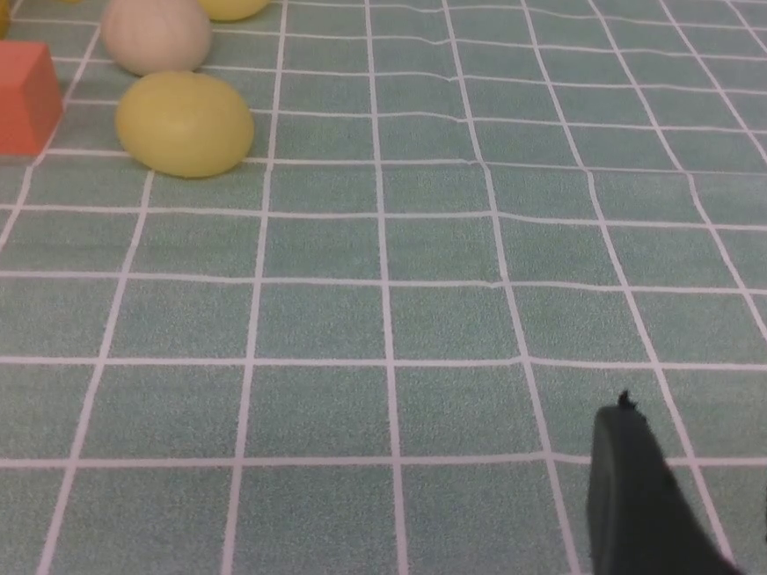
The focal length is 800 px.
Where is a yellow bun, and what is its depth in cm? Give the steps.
Pixel: (182, 119)
Opposite edges: (116, 124), (253, 124)
Size in the image = 253 − 116 = 137 px
Actual size ≈ 5.6 cm
Distance from the camera = focal length × actual size ÷ size in the image = 800 × 5.6 ÷ 137 = 32.7 cm
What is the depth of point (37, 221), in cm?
31.6
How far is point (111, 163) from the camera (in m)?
0.35
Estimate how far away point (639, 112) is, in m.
0.41
